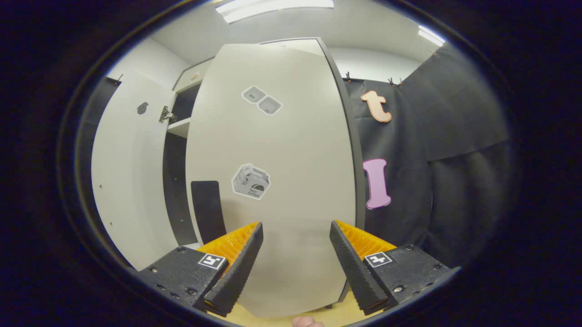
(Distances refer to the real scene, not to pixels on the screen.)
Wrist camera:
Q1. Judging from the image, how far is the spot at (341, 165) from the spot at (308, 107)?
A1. About 5.0 inches.

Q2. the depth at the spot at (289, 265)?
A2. The camera is 8.0 inches from the spot at (289, 265).

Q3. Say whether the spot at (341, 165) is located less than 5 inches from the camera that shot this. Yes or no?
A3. No.

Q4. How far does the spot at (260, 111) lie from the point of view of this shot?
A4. Roughly 9.1 inches.

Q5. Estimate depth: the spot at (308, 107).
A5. Around 9.3 inches.

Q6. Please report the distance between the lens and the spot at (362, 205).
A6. I'd say 8.6 inches.

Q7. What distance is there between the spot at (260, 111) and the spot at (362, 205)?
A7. Best guess: 10.0 inches.

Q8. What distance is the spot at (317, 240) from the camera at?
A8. Maybe 8.2 inches.

